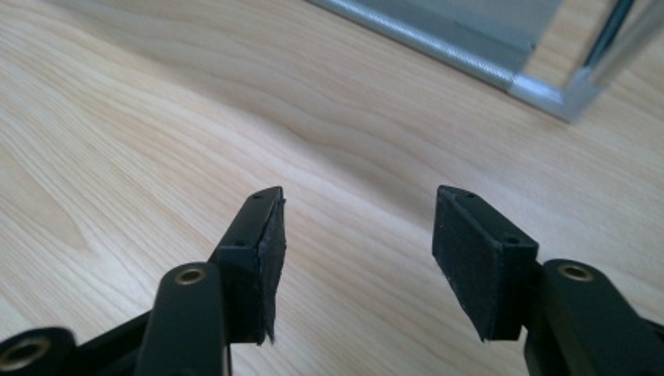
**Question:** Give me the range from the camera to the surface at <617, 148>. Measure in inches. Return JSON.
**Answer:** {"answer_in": 6.5}

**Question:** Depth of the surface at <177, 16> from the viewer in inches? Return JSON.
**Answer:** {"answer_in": 8.4}

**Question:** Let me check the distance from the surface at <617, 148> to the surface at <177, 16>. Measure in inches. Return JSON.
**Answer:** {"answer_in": 10.2}

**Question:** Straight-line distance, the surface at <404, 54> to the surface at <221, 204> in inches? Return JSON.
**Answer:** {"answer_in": 5.1}

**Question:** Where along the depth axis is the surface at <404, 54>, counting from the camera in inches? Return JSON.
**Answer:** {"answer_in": 7.6}

